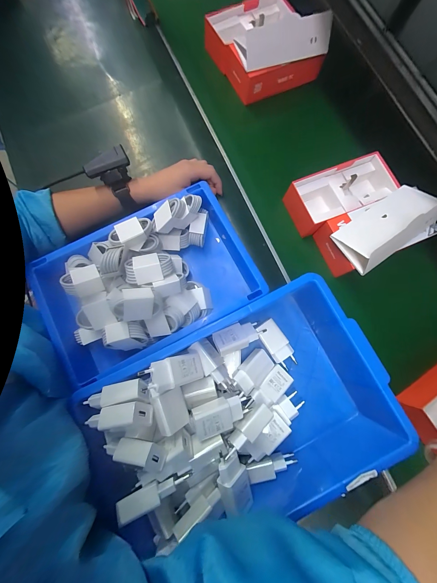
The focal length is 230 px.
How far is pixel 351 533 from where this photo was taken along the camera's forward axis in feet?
0.71

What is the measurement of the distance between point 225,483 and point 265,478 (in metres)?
0.07

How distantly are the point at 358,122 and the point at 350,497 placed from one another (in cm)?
124.2

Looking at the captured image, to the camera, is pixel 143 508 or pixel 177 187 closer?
pixel 143 508

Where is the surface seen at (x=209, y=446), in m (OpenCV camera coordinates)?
(-0.012, 0.194, 0.286)

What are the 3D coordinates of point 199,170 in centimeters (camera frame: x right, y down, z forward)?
(-3.2, -20.7, 39.1)

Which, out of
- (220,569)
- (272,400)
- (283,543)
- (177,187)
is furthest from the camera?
(177,187)

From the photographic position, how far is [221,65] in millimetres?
487

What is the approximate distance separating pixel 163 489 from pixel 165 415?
77 mm

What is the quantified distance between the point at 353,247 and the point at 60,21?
81.0cm

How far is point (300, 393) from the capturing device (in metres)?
0.36

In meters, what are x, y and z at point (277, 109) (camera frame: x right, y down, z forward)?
(0.155, -0.475, 0.595)

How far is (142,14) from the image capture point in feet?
1.68

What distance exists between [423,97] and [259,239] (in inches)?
20.55

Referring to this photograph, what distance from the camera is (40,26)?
0.52 metres

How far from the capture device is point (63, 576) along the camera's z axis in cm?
14.3

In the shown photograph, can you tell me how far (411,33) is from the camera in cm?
85.1

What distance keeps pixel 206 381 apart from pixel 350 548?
20.2cm

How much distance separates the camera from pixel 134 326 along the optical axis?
30.8 cm

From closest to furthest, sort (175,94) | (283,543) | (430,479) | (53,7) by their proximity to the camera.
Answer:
1. (283,543)
2. (430,479)
3. (175,94)
4. (53,7)

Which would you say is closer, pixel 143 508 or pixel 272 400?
pixel 143 508

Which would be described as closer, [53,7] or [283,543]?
[283,543]

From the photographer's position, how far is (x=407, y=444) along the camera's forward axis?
269mm
